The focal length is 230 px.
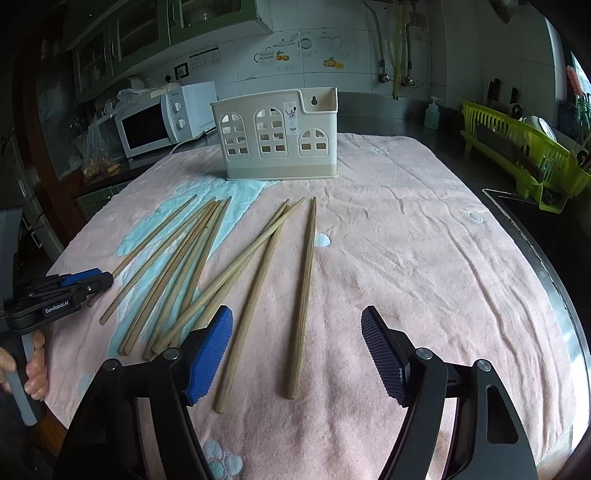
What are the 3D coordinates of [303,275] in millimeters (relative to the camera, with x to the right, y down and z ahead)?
(8, 21, 203)

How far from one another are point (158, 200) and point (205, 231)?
17.9 cm

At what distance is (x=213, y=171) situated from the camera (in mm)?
426

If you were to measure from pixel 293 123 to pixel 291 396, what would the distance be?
0.322 meters

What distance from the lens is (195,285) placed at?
7.90 inches

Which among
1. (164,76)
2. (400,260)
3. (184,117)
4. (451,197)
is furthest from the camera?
(164,76)

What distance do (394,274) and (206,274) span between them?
0.180 metres

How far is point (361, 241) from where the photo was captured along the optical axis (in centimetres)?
22.9

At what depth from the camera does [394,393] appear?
0.218 ft

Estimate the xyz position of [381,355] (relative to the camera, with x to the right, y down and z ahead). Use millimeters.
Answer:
(37, 44, 85)

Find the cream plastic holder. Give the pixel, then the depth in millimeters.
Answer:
[280, 147], 320 millimeters

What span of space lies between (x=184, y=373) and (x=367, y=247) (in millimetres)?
199

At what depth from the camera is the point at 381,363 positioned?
0.084 meters

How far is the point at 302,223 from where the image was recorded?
0.260m

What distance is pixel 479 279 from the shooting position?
17.1 cm

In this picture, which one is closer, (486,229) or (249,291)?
(249,291)

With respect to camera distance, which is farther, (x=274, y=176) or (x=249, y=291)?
(x=274, y=176)

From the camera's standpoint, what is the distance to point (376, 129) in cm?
68.1
